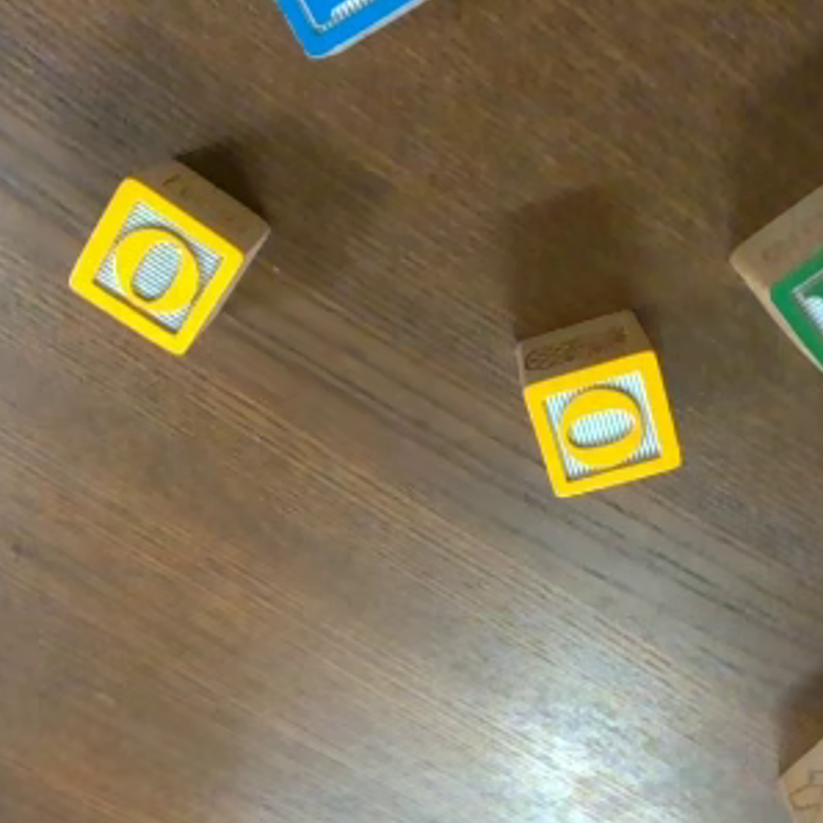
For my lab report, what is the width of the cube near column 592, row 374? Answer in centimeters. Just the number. 3.0
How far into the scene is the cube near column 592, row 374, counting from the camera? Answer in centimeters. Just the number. 19.9
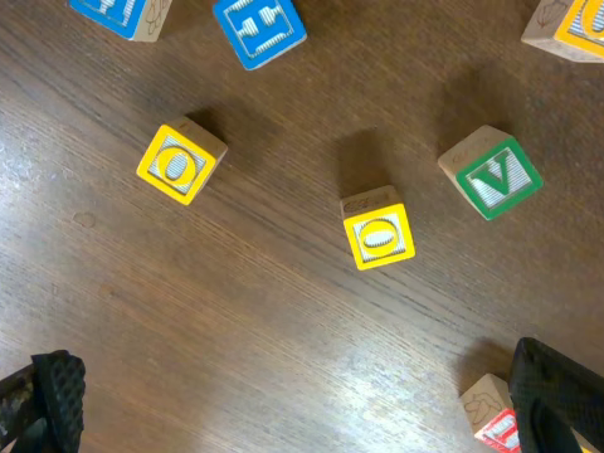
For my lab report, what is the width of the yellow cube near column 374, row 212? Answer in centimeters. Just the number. 2.9
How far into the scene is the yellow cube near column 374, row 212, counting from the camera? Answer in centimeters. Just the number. 19.9
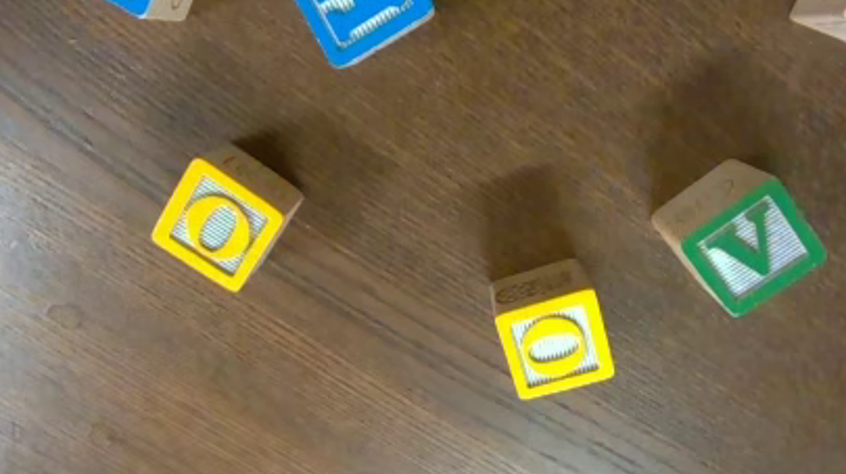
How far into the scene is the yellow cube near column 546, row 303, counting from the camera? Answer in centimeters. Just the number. 19.9
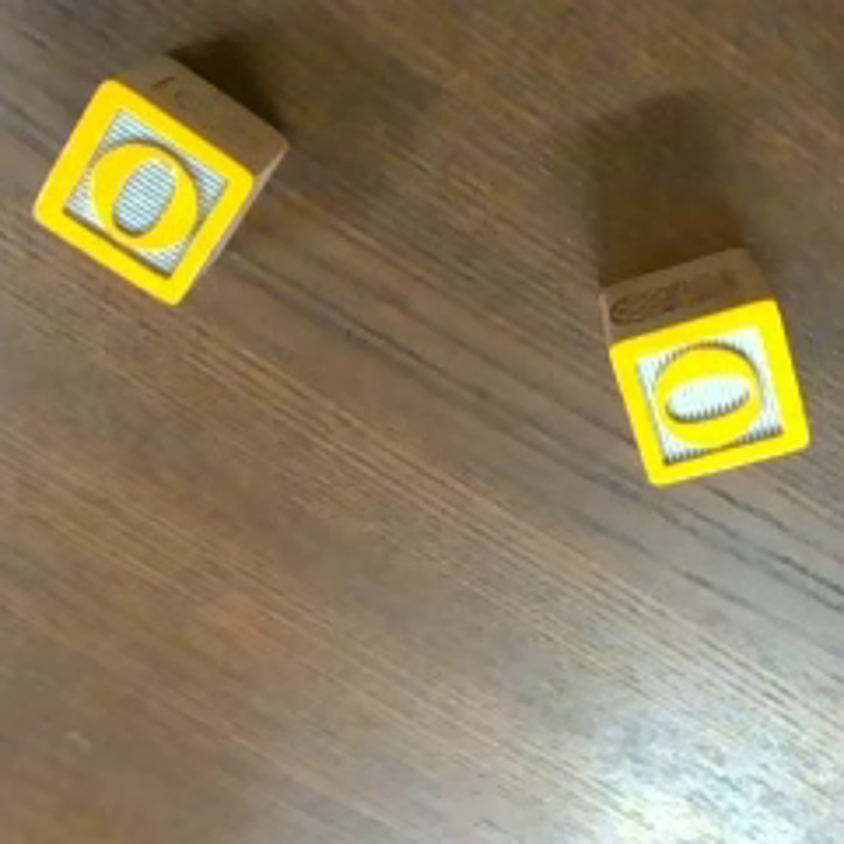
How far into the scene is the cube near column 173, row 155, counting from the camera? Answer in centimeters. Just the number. 19.4
